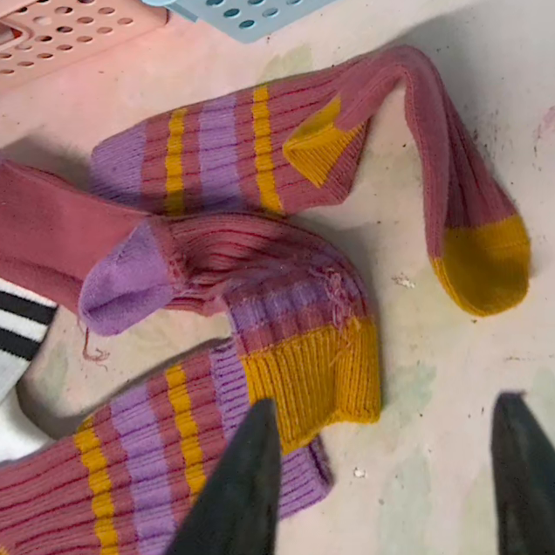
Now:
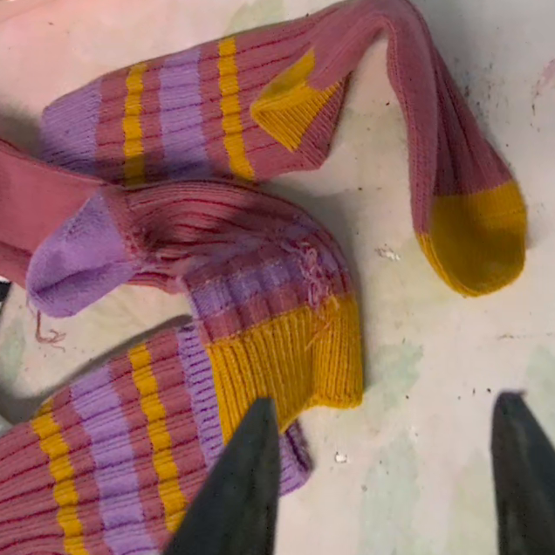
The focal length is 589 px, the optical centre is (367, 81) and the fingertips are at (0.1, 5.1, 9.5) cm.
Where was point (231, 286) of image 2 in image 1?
[265, 304]
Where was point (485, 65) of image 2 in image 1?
[492, 111]
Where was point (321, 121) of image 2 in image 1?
[345, 160]
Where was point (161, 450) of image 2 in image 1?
[193, 465]
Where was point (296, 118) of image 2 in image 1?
[322, 157]
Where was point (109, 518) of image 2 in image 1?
[143, 529]
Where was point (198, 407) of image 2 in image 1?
[228, 424]
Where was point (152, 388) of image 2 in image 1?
[186, 406]
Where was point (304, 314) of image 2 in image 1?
[328, 332]
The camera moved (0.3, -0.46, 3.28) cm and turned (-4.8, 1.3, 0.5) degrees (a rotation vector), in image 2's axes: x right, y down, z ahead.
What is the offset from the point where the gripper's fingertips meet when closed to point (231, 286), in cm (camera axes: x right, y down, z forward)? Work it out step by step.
In image 1: (265, 304)
Lens distortion: small, but non-square pixels can throw off triangulation
Estimated depth ≈ 21.9 cm
Right of the camera ≈ -5.1 cm
Down from the camera ≈ 7.1 cm
From the fingertips = (right, down, depth) - fingertips = (-5.1, 7.1, 21.9) - (0.1, 5.1, 9.5) = (-5.2, 2.0, 12.4) cm
Would the fingertips close on that exact spot? no
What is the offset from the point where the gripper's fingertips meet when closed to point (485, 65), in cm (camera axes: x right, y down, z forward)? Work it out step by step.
In image 1: (492, 111)
Lens distortion: small
Corrected for the turn = (492, 111) rotated by (4.8, -1.3, -0.5) degrees = (478, 61)
Parallax in x = 478 - 485 = -7 px, too small to triangulate
Estimated depth ≈ 26.4 cm
Right of the camera = (x - centre x) × depth / focal length = (485 - 367) × 26.4 / 589 = 5.3 cm
Down from the camera = (y - centre y) × depth / focal length = (65 - 81) × 26.4 / 589 = -0.7 cm
From the fingertips = (right, down, depth) - fingertips = (5.3, -0.7, 26.4) - (0.1, 5.1, 9.5) = (5.2, -5.8, 16.9) cm
Would the fingertips close on that exact spot? no
